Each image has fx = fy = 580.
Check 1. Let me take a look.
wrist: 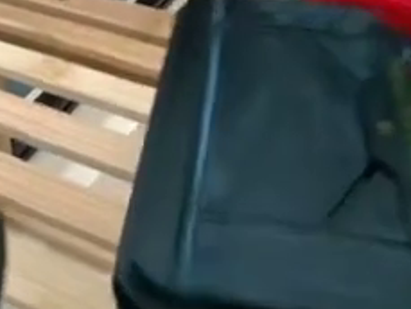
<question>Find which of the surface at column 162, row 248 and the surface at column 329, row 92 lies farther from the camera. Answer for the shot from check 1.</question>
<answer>surface at column 329, row 92</answer>
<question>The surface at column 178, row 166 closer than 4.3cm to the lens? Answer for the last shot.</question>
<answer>No.</answer>
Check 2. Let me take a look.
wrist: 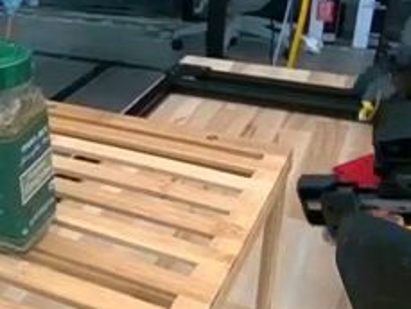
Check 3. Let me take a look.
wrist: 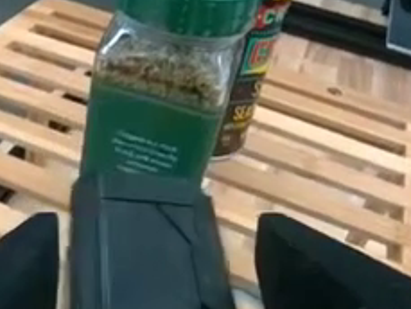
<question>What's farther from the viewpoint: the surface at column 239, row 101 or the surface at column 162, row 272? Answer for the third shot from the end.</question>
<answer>surface at column 239, row 101</answer>
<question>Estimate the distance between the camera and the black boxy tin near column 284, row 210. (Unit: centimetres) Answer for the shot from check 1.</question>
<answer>6.3</answer>
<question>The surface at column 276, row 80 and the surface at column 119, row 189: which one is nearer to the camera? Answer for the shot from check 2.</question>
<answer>surface at column 119, row 189</answer>
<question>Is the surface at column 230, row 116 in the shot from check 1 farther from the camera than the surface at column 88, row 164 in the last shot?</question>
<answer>No.</answer>
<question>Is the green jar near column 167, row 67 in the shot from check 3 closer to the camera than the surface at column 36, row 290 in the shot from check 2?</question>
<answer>Yes.</answer>
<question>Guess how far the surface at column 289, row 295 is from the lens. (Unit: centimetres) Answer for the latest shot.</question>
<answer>8.9</answer>
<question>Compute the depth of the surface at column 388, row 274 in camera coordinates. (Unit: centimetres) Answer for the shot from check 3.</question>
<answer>8.2</answer>
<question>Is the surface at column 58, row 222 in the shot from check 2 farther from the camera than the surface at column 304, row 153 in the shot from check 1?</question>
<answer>Yes.</answer>
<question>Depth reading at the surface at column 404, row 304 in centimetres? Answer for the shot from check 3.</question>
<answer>7.5</answer>
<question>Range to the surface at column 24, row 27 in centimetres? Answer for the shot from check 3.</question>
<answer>35.5</answer>
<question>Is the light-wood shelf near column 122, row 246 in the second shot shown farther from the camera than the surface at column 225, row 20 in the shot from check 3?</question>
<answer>Yes.</answer>
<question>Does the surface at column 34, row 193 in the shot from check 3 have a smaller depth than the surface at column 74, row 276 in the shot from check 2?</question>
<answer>Yes.</answer>
